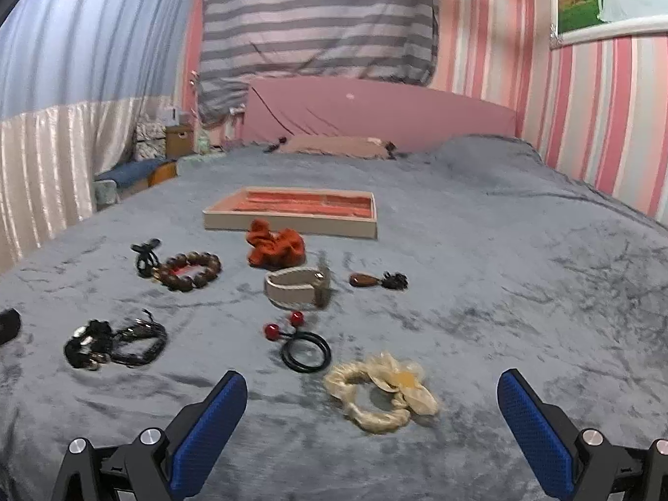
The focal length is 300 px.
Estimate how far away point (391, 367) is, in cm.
23.3
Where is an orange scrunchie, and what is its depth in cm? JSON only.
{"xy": [283, 251], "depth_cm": 38.2}
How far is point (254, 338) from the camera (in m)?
0.28
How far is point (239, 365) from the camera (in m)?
0.24
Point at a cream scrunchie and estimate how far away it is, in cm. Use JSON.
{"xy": [395, 378], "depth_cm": 22.8}
